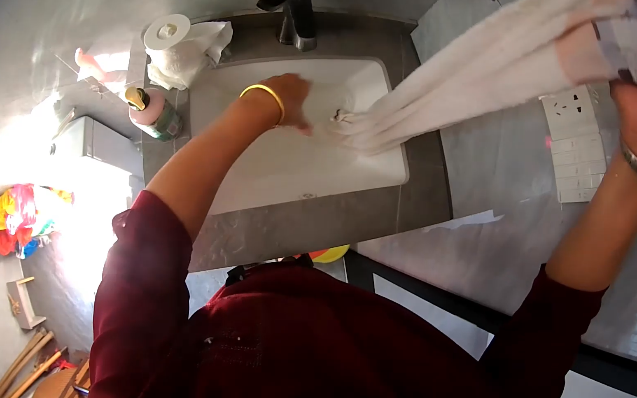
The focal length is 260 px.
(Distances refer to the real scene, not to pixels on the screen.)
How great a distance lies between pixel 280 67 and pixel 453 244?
22.98 inches

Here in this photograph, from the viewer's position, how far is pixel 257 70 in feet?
1.752

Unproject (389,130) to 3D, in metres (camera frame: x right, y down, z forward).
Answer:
(0.117, -0.113, 0.398)

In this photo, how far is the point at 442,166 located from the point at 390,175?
0.399 ft

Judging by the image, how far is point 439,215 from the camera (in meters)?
0.501

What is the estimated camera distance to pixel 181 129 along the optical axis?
0.392m

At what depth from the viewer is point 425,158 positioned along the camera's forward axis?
49.3 centimetres

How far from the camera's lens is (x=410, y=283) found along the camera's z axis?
0.702 m

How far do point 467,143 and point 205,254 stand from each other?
52.5 centimetres

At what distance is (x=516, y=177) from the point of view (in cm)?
32.8

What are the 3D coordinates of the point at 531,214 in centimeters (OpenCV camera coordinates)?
(34.4, 1.8, 30.1)

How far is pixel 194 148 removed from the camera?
231mm

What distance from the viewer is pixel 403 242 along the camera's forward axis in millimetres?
750

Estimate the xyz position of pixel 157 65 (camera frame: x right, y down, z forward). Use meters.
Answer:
(-0.287, -0.246, 0.343)

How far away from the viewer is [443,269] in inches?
22.23

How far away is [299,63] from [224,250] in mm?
474
